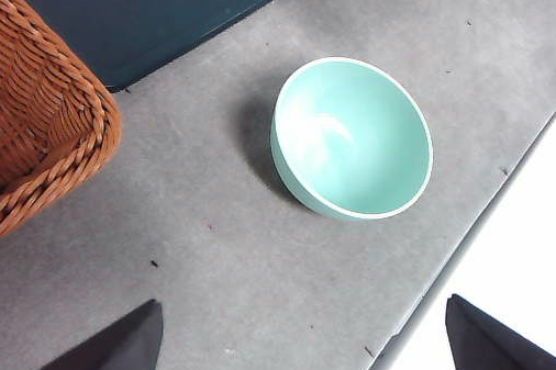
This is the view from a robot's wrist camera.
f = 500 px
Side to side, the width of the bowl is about 11.8 centimeters.
